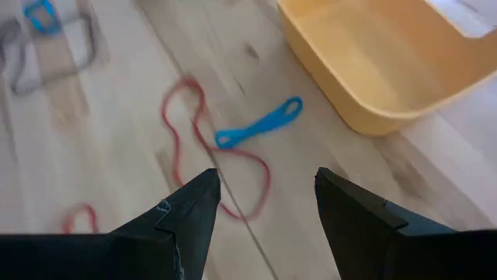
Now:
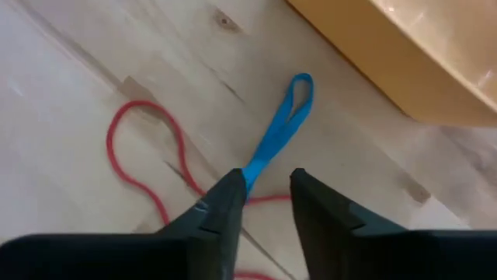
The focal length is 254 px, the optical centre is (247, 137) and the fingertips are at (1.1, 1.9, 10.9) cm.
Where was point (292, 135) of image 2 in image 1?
[273, 126]
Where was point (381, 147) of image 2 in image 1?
[328, 146]
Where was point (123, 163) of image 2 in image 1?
[168, 114]
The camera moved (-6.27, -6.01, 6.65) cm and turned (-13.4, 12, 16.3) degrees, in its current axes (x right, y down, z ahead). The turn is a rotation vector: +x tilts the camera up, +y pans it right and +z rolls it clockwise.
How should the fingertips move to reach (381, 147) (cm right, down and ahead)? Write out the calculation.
Same point in image 1: (328, 146)
Lens distortion: small
Without the rotation = (328, 146) rotated by (13.4, -12, -16.3) degrees = (265, 72)
Parallax in x = 265 − 381 = -116 px
Pixels from centre = 265 − 247 = 18 px
Depth = (focal length × move right − pixels from centre × move ahead) ÷ parallax = (254 × (-6.27) − 18 × 6.65) ÷ (-116) = (-1592.58 − 119.7) ÷ (-116) = -1712.28 ÷ (-116) = 14.8 cm
Right of the camera = (x − centre x) × depth ÷ focal length = (381 − 247) × 14.8 ÷ 254 = 7.8 cm
Down from the camera = (y − centre y) × depth ÷ focal length = (147 − 137) × 14.8 ÷ 254 = 0.6 cm
From the fingertips = (right, down, depth) − fingertips = (7.8, 0.6, 14.8) − (1.1, 1.9, 10.9) = (6.7, -1.3, 3.9) cm
Would closing now pinch that exact spot? no
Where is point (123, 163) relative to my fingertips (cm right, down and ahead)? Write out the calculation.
Same point in image 1: (168, 114)
Lens distortion: small
Without the rotation = (168, 114) rotated by (13.4, -12, -16.3) degrees = (87, 82)
Parallax in y = 82 − 163 = -81 px
Pixels from centre = 82 − 137 = -55 px
Depth = (focal length × move down − pixels from centre × move ahead) ÷ parallax = (254 × (-6.01) − (-55) × 6.65) ÷ (-81) = (-1526.54 − (-365.75)) ÷ (-81) = -1160.79 ÷ (-81) = 14.3 cm
Right of the camera = (x − centre x) × depth ÷ focal length = (123 − 247) × 14.3 ÷ 254 = -7.0 cm
Down from the camera = (y − centre y) × depth ÷ focal length = (163 − 137) × 14.3 ÷ 254 = 1.5 cm
From the fingertips = (right, down, depth) − fingertips = (-7.0, 1.5, 14.3) − (1.1, 1.9, 10.9) = (-8.1, -0.4, 3.4) cm
Would closing now pinch that exact spot? no
